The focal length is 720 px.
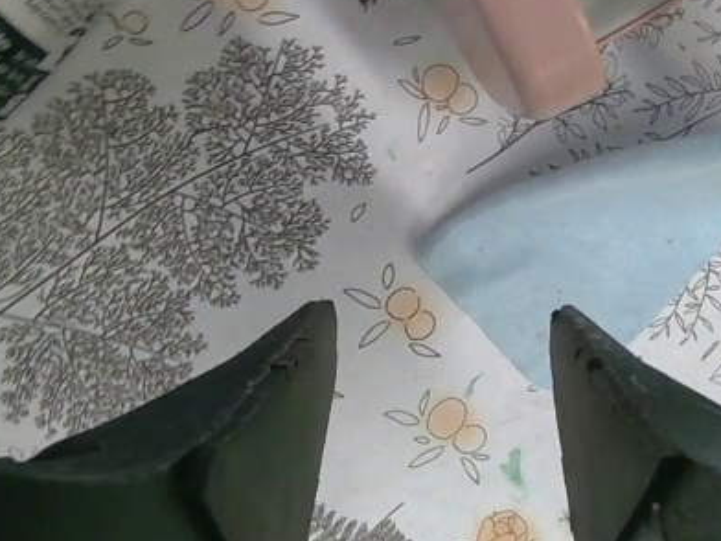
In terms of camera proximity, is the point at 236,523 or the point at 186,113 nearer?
the point at 236,523

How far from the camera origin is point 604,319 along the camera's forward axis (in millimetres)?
207

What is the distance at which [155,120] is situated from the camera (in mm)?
184

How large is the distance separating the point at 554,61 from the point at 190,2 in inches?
4.16

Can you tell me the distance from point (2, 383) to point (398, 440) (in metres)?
0.103

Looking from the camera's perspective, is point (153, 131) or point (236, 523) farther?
point (153, 131)

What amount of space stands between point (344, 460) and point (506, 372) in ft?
0.172

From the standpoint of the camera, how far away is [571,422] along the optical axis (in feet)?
0.408

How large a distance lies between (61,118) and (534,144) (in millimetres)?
121

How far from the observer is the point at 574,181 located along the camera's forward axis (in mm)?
192

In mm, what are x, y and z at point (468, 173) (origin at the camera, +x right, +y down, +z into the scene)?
(30, -27, 194)

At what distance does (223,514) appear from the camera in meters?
0.083

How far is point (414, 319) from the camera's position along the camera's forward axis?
20.1 centimetres

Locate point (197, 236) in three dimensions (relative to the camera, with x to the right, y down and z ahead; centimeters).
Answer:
(-4.1, -0.9, 19.1)

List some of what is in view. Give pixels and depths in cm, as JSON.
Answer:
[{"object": "light blue cloth", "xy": [650, 223], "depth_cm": 20.3}]

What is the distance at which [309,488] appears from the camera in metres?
0.131

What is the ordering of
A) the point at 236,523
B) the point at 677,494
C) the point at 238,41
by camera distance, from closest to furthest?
the point at 677,494
the point at 236,523
the point at 238,41

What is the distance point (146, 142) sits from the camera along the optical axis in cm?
18.5
